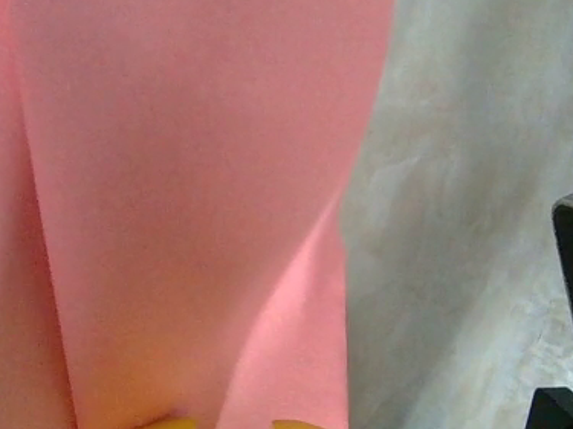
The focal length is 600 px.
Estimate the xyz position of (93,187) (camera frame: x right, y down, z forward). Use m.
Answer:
(-0.023, -0.003, 0.069)

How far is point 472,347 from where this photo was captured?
0.206m

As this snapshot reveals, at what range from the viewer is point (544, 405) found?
0.156 meters

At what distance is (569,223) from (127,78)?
9.5cm

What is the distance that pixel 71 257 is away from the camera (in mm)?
69

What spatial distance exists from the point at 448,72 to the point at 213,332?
3.34 inches

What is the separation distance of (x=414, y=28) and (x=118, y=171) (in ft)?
0.248

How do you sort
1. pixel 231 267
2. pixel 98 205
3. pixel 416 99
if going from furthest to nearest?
1. pixel 416 99
2. pixel 231 267
3. pixel 98 205

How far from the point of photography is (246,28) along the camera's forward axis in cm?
8.4

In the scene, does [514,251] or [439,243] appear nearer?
[439,243]

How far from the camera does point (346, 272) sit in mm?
124

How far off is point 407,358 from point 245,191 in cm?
9.1

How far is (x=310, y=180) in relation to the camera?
0.341 ft

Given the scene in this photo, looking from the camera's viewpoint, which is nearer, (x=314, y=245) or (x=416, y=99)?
(x=314, y=245)

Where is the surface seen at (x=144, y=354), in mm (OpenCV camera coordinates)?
(-20, 20, 82)

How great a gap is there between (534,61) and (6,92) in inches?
6.53

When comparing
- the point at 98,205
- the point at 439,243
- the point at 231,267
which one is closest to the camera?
the point at 98,205

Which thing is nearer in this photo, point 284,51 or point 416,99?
point 284,51

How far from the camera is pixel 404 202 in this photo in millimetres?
138

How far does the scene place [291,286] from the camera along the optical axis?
106 millimetres

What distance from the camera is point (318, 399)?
12.4cm

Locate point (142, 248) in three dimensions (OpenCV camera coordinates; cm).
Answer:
(-1.9, 0.4, 7.7)

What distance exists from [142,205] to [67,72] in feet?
0.064
